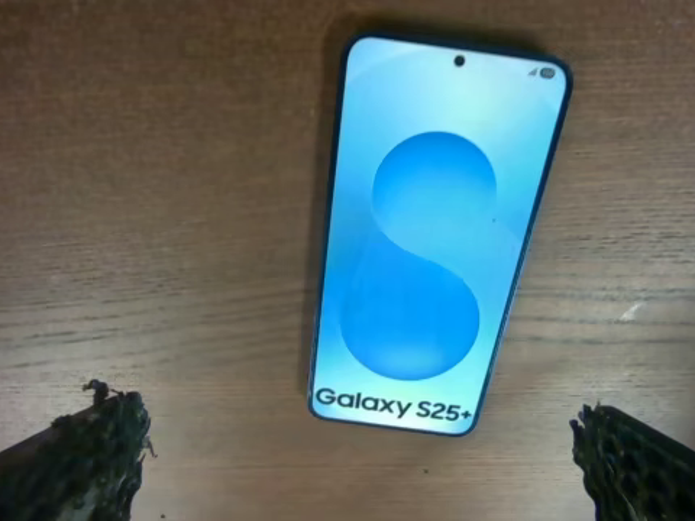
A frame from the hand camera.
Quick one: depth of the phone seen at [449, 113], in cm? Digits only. 15.6
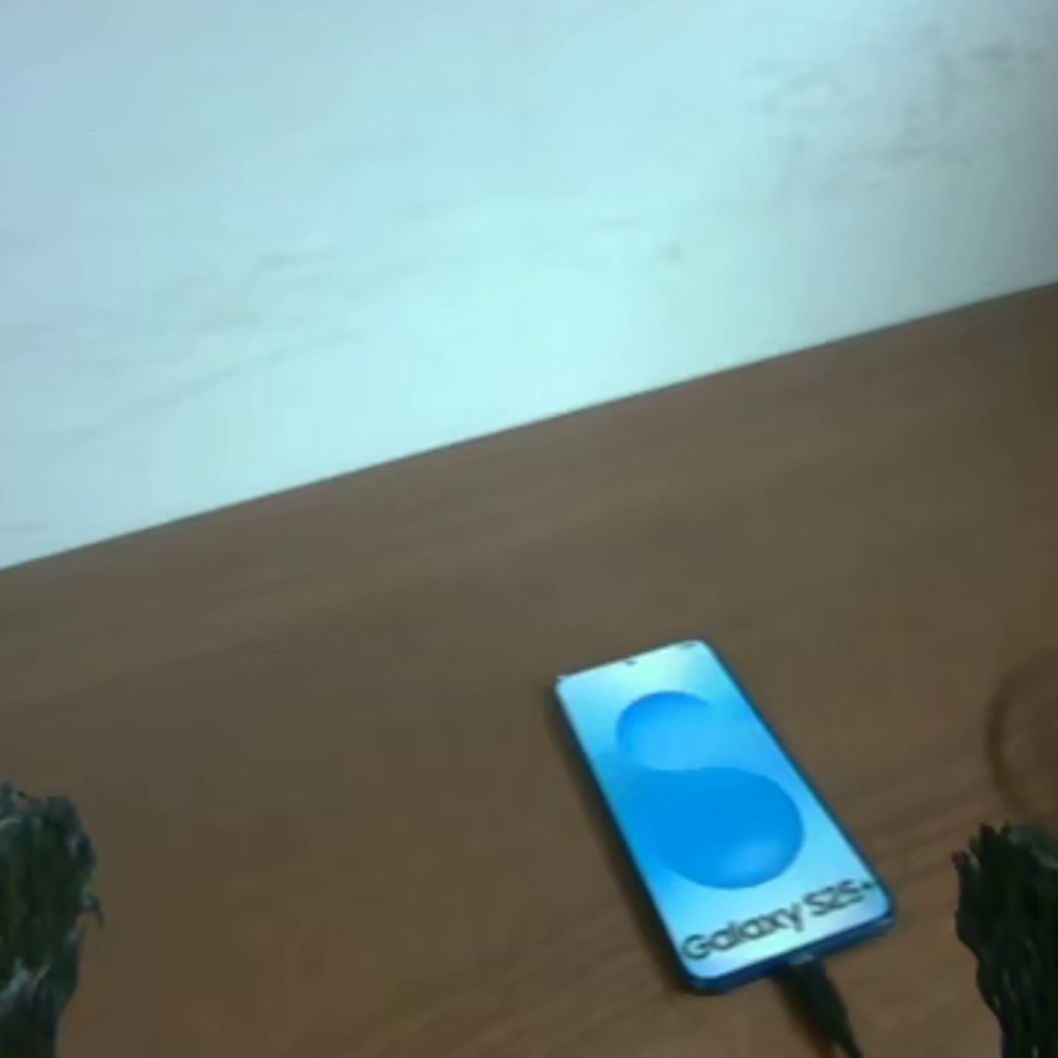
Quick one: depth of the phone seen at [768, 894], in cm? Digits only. 32.3
